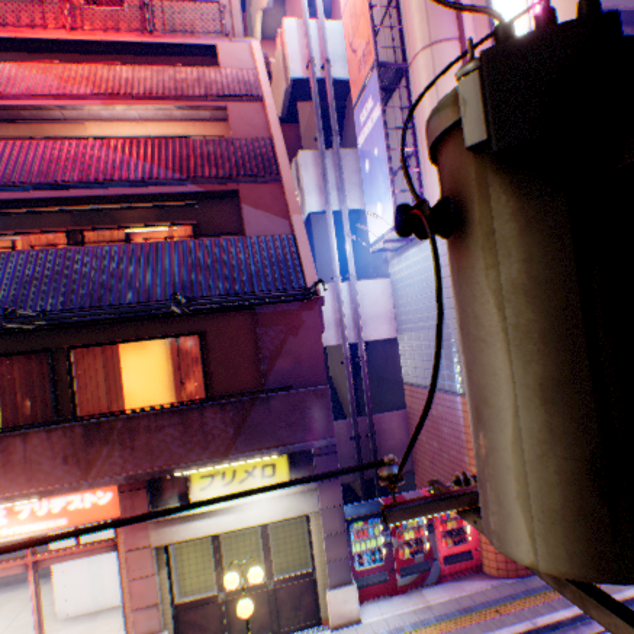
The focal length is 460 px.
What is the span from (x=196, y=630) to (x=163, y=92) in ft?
45.0

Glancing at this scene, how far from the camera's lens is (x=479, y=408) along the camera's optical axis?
1.60 metres

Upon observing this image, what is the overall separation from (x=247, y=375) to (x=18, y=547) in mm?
8377

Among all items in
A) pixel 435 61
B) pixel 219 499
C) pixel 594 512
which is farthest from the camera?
pixel 435 61

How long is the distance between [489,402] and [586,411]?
0.31 metres

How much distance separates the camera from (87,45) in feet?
51.1

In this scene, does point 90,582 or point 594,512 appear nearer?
point 594,512

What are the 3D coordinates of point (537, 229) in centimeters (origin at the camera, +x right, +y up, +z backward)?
(68, 27, -136)

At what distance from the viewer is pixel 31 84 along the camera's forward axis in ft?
44.3

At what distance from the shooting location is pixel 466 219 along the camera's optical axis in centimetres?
156

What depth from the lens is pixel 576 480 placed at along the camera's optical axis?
4.33 ft

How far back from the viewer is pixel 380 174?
13145mm

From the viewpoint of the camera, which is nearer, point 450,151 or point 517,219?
point 517,219

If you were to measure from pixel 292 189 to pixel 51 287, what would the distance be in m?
5.62

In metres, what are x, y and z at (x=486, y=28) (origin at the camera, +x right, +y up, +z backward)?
(4.44, 7.50, -11.73)

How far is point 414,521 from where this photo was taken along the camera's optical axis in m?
11.4

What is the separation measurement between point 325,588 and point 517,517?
34.2 feet

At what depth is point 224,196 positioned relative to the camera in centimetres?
1260

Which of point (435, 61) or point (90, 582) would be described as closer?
point (435, 61)

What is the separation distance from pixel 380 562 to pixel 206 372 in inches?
245

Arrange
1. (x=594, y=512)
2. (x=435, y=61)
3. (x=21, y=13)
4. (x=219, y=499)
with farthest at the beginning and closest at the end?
(x=21, y=13) > (x=435, y=61) > (x=219, y=499) > (x=594, y=512)

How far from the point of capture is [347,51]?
594 inches

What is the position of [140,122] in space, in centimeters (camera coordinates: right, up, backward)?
(-527, 588, -1463)
